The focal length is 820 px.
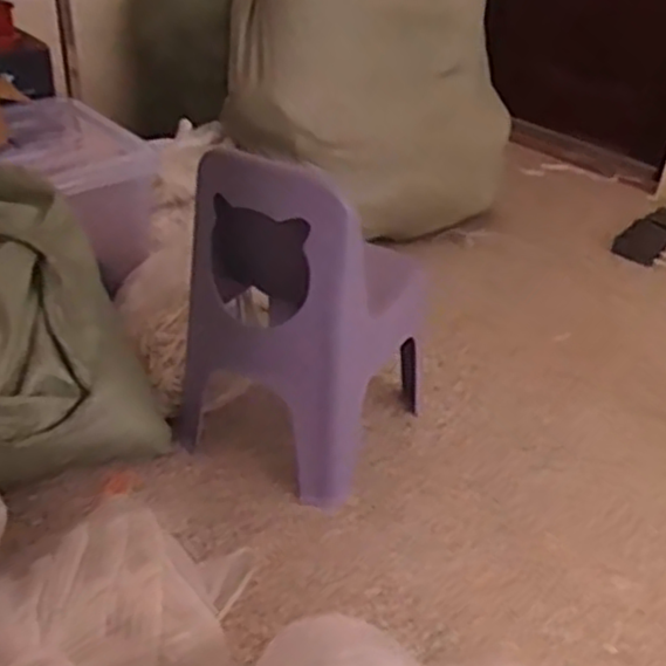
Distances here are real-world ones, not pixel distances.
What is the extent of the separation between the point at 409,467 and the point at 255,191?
602 mm

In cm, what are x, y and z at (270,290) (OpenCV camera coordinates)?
(-11.7, -7.8, 158.3)

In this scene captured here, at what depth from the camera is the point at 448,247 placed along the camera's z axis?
7.217ft

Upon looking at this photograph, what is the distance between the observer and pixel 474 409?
1652 mm

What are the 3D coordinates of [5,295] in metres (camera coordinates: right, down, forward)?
(-0.511, -0.056, 1.305)

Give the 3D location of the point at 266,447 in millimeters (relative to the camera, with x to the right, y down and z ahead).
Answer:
(-122, 214, 1500)

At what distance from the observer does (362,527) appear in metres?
1.366

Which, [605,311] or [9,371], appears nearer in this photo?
[9,371]

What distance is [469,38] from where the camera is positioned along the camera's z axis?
2020 mm

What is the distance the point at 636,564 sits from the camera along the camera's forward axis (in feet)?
4.366

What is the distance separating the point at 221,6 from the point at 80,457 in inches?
49.62

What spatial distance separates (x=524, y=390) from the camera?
5.633 ft

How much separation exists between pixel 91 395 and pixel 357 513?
0.486 m

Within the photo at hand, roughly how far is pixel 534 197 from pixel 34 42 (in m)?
1.396

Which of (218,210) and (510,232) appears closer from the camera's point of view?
(218,210)

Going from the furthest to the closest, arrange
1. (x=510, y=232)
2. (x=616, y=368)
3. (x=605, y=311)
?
1. (x=510, y=232)
2. (x=605, y=311)
3. (x=616, y=368)

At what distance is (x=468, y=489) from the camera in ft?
4.789

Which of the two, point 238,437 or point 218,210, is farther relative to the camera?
point 238,437

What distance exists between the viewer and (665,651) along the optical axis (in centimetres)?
118.5

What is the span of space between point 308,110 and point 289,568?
1.028m

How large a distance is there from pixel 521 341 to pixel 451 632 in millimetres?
846

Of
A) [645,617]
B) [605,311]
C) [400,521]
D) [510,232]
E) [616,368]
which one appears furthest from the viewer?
[510,232]

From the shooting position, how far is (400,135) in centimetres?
201.1
